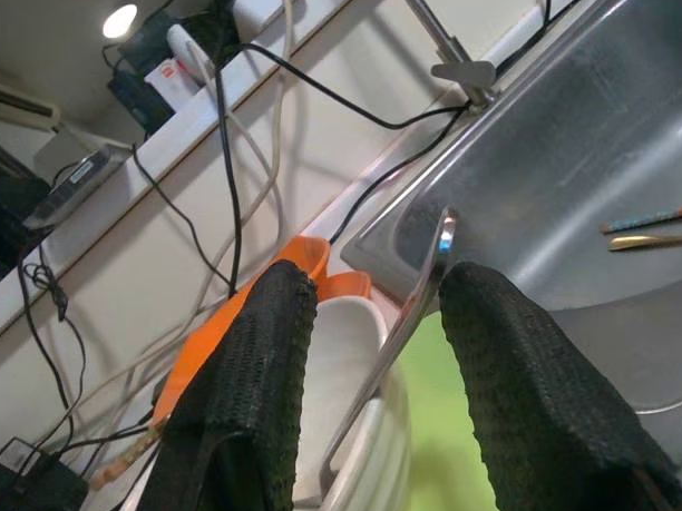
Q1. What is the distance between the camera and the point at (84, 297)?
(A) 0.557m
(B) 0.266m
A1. A

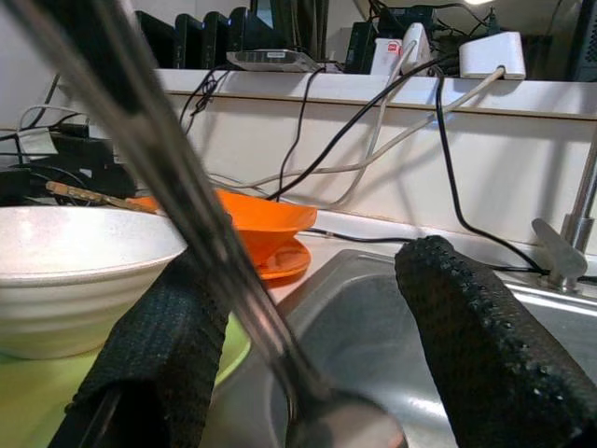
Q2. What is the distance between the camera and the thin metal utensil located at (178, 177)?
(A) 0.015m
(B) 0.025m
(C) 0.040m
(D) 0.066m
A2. D

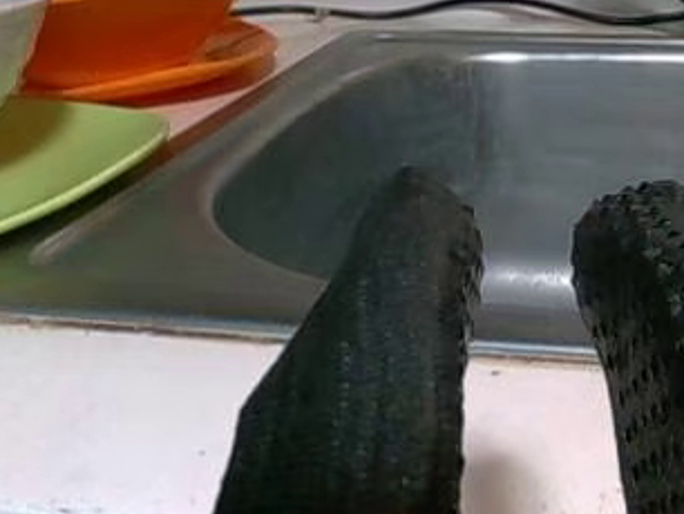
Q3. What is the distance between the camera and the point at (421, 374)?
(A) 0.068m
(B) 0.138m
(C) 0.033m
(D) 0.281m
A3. A

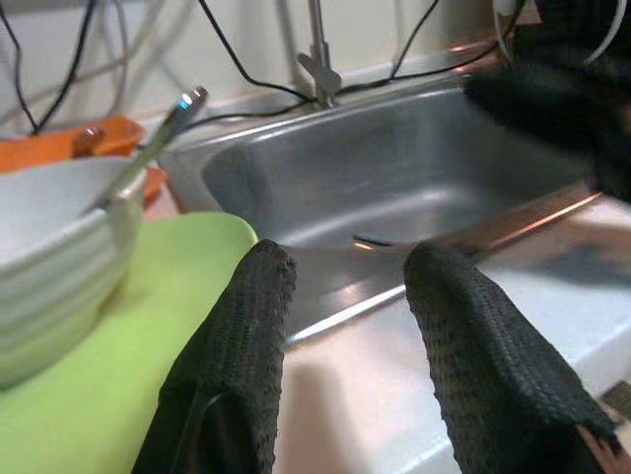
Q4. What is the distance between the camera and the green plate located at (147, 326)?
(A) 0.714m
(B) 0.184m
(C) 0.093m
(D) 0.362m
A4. B

